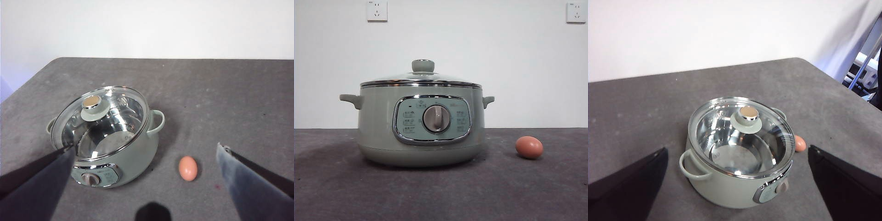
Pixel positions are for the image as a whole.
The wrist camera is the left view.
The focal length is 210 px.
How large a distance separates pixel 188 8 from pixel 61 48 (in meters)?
0.683

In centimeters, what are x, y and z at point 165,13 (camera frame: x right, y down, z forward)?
(5.4, -35.4, 76.0)

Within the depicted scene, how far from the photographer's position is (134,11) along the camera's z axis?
796mm

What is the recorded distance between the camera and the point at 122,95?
0.550 metres

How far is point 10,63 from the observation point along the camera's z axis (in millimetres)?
1302

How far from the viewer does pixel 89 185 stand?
447mm

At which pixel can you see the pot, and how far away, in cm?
(133, 158), 44.9 cm

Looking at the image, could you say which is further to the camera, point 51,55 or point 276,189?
point 51,55

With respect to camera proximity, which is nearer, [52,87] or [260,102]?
[260,102]

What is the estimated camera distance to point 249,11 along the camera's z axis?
661 millimetres

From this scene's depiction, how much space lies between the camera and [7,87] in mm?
1315

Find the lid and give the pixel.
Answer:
(99, 122)

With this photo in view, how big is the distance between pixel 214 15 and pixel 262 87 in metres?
0.289

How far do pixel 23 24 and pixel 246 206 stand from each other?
122.8 cm

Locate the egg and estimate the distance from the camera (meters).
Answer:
[187, 168], 0.468 meters

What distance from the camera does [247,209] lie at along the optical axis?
10.2 centimetres

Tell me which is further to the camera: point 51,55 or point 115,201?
point 51,55

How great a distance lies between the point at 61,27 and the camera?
962 millimetres

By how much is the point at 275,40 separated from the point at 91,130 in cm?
66.3

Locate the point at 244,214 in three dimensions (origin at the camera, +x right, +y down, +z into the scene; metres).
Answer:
(0.047, 0.052, 0.105)
